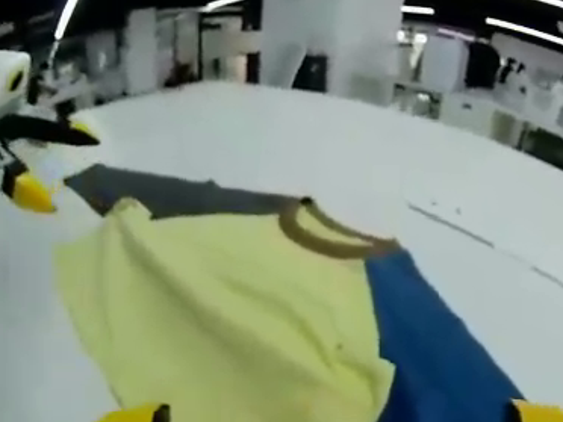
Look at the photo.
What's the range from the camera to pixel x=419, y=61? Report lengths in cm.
I'd estimate 220.1cm.

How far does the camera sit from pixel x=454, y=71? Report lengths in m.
I'd estimate 1.948m.

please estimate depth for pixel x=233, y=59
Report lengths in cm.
I'd estimate 613.0cm.

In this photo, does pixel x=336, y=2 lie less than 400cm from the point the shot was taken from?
yes

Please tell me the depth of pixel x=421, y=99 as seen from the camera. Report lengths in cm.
Roughly 303.5cm.

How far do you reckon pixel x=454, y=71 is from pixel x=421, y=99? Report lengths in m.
Looks like 1.121m.

